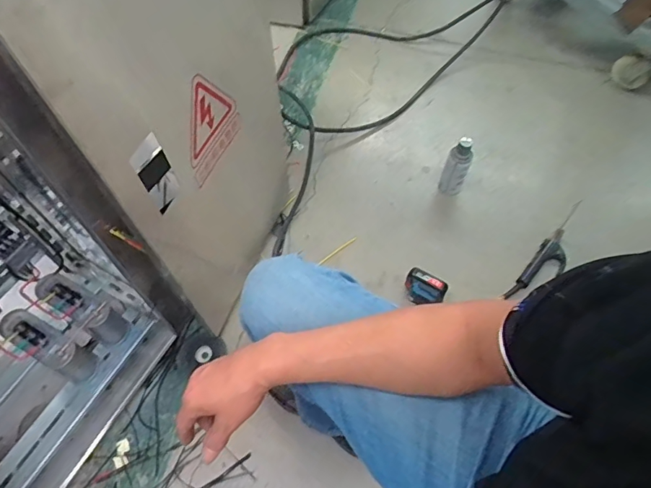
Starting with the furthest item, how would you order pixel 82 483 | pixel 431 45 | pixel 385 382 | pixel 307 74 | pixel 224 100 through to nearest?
pixel 431 45
pixel 307 74
pixel 82 483
pixel 224 100
pixel 385 382

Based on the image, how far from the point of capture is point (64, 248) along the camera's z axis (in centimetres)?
101.9

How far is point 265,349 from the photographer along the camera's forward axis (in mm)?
531

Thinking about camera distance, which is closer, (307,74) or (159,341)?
(159,341)

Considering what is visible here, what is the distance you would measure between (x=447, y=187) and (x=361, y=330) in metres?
0.869

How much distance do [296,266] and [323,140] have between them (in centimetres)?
83.9

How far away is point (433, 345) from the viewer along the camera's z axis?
1.603ft

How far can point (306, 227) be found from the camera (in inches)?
51.55

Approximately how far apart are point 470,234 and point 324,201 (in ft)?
1.320

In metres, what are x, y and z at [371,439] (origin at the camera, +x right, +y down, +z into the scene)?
(0.053, 0.226, 0.560)

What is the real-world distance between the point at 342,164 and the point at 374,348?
2.932 ft

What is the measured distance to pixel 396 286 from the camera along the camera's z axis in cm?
124.4

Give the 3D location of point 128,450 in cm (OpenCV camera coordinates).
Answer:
(-39.3, 41.3, 97.0)

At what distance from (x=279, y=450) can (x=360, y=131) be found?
0.877 meters

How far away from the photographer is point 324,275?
59.8 centimetres

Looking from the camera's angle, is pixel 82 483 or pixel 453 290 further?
pixel 453 290

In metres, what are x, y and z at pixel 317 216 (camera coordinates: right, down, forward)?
(-0.020, -0.074, 1.299)

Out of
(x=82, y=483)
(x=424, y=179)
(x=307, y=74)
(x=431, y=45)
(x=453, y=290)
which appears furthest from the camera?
(x=431, y=45)

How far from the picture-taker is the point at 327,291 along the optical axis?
0.584 metres

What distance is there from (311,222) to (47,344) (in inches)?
26.67

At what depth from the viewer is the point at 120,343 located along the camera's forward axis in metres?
0.972

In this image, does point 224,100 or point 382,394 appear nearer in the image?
point 382,394

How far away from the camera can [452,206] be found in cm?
130.4
